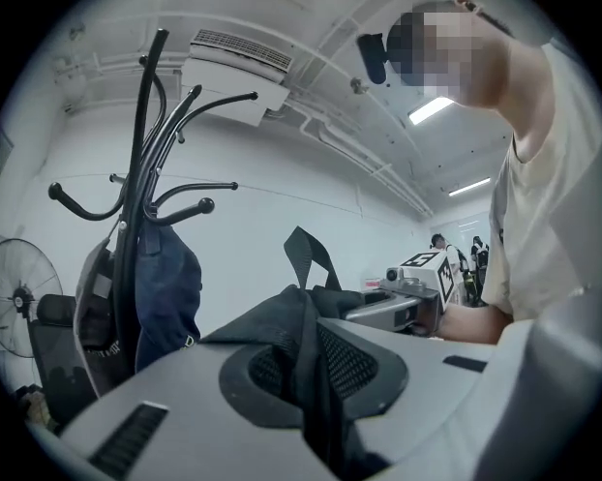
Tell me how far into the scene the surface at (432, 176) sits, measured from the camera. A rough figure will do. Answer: 319 centimetres.
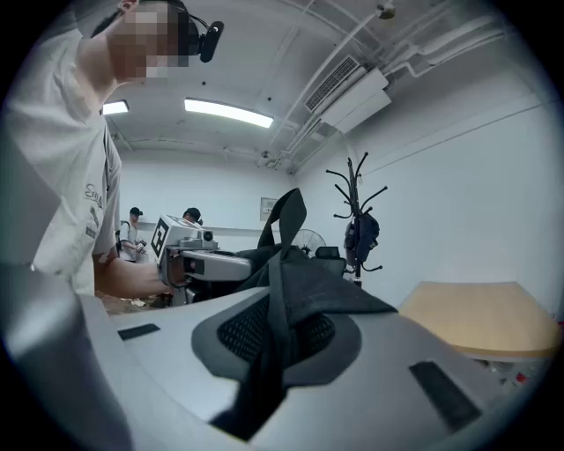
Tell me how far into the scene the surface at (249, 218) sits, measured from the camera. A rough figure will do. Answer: 280 centimetres.
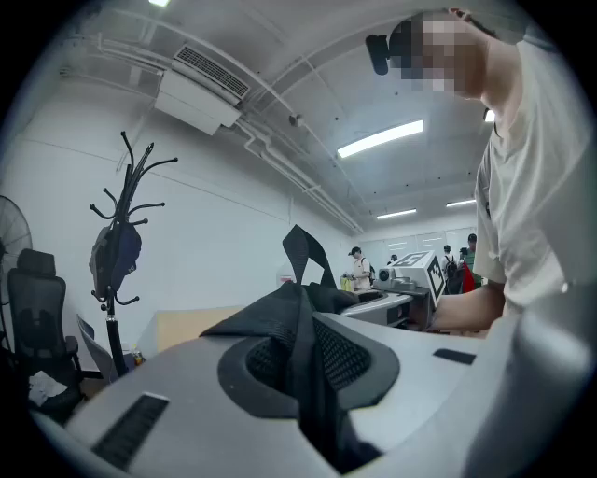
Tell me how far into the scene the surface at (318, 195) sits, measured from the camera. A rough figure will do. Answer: 289 centimetres.
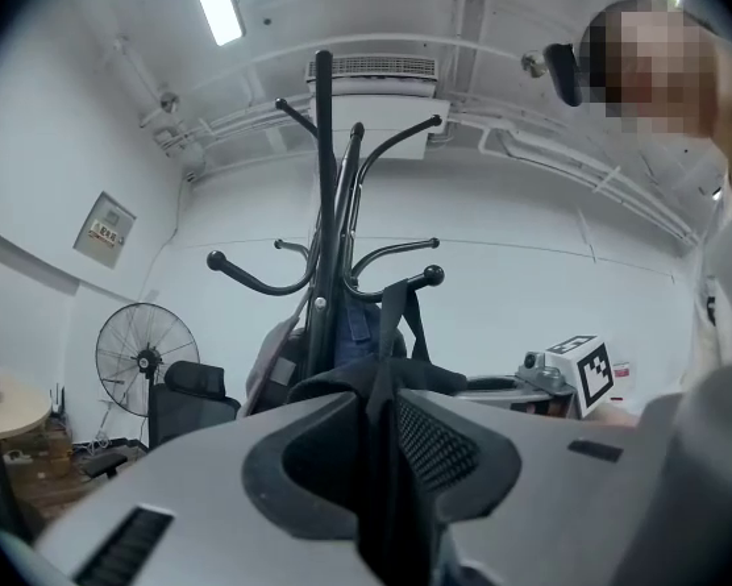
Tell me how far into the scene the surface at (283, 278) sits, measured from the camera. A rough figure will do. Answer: 137 centimetres.
